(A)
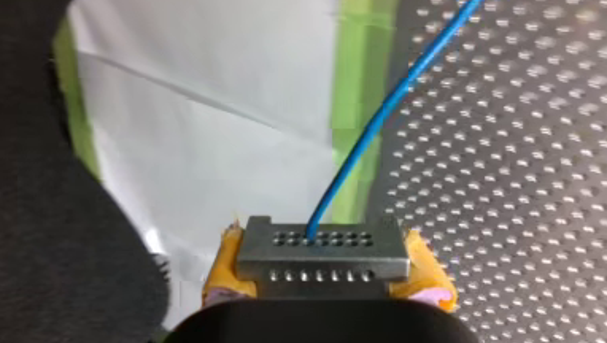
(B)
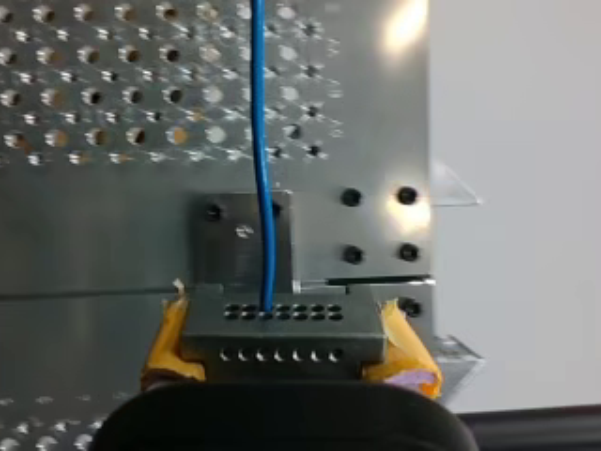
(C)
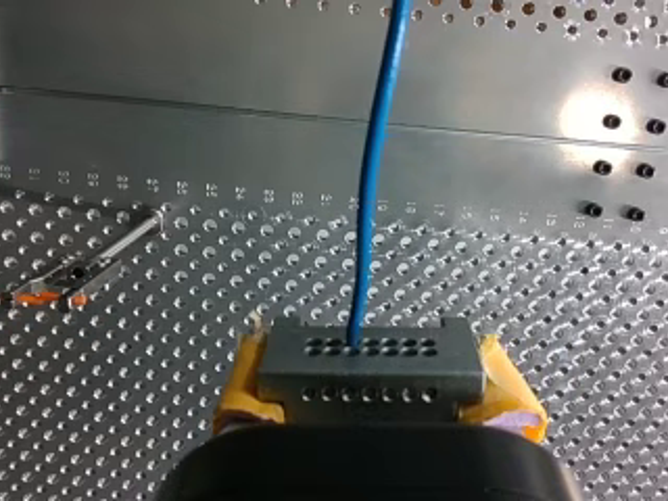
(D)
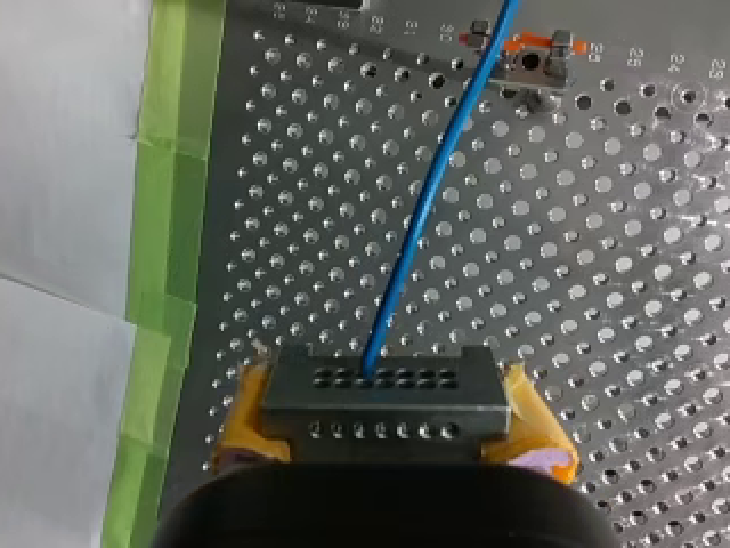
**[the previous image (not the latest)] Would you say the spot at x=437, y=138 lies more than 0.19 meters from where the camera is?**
yes

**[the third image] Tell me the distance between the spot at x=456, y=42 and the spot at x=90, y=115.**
approximately 0.246 meters

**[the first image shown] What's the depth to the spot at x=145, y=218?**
approximately 0.716 meters

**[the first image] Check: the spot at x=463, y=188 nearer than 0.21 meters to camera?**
no

